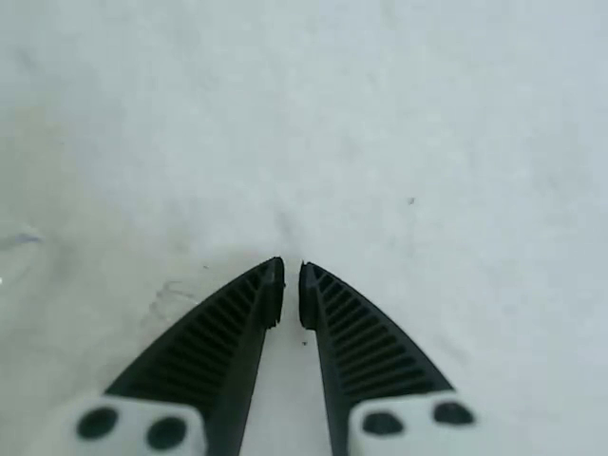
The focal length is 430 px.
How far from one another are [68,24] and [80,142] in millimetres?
43

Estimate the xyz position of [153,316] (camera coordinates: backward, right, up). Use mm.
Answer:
(-154, -57, -32)

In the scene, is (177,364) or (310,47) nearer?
(177,364)

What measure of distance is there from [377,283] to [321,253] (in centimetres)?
2.3

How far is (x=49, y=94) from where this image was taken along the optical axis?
15.4cm

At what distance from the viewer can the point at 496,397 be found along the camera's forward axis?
0.16 m

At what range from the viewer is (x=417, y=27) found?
157 millimetres

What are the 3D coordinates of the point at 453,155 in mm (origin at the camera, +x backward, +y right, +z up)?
(-157, 52, 27)

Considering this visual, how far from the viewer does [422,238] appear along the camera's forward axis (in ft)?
0.52

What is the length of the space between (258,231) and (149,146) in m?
0.05

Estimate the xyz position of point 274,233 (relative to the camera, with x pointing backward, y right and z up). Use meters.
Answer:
(-0.156, -0.014, -0.002)

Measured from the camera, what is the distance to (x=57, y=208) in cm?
15.4

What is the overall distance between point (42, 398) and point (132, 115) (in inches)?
4.17

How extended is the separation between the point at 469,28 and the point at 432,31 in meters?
0.01

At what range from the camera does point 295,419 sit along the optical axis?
15.5cm

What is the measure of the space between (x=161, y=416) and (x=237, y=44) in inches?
4.97

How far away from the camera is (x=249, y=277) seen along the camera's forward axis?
12.4 centimetres

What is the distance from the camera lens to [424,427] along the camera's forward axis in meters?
0.08

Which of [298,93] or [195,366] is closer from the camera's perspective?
[195,366]

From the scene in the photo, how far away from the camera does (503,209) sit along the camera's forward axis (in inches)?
6.19
